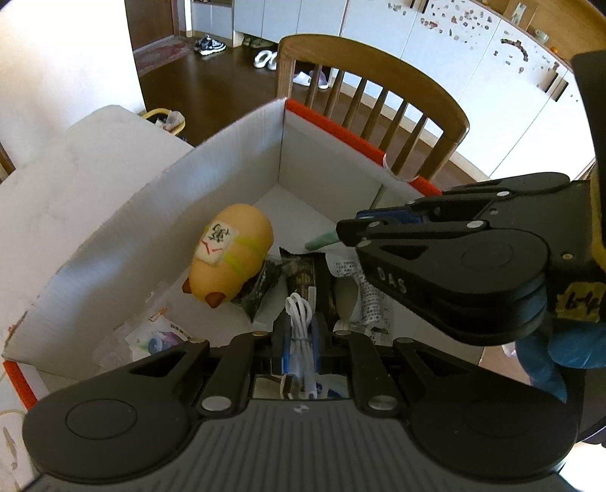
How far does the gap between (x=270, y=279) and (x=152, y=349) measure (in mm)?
101

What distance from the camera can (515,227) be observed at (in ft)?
0.279

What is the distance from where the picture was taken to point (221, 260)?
168mm

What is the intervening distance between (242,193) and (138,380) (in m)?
0.199

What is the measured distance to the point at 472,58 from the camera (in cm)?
96.6

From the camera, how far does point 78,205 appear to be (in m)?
0.252

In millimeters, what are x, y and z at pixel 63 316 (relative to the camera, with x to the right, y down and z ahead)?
(-142, 39, 123)

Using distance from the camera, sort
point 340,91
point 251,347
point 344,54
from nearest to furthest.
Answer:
point 251,347 → point 344,54 → point 340,91

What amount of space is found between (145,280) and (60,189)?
22.8cm

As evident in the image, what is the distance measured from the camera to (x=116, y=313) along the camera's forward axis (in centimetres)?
17.1

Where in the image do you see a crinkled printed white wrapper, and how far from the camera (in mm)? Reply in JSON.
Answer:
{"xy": [369, 299], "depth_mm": 218}

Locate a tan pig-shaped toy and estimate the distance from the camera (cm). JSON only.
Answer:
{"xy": [231, 252], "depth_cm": 17.1}

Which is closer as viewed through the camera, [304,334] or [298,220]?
[304,334]

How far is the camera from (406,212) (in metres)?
0.152

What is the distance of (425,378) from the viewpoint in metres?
0.066

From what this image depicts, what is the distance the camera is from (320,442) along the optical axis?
0.154ft

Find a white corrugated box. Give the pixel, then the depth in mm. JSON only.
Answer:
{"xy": [152, 227], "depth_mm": 166}

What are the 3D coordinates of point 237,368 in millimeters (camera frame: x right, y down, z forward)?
(-18, 33, 76)

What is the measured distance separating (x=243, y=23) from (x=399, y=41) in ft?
4.085

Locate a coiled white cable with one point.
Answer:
[301,322]

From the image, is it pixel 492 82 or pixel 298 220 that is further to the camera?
pixel 492 82
